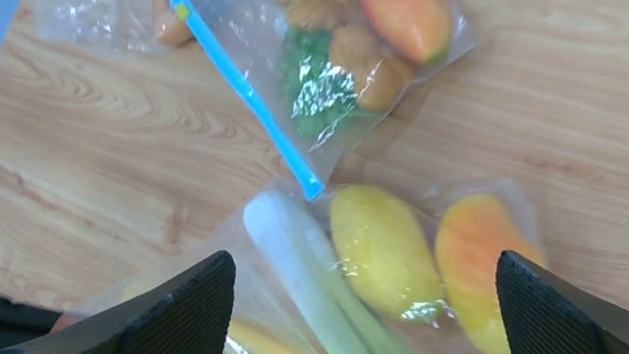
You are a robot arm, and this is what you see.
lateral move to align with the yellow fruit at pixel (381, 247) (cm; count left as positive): -1.0
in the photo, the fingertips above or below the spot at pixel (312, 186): below
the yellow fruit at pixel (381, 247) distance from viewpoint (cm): 34.5
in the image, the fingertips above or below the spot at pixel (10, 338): above
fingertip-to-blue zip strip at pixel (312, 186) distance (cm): 25.5
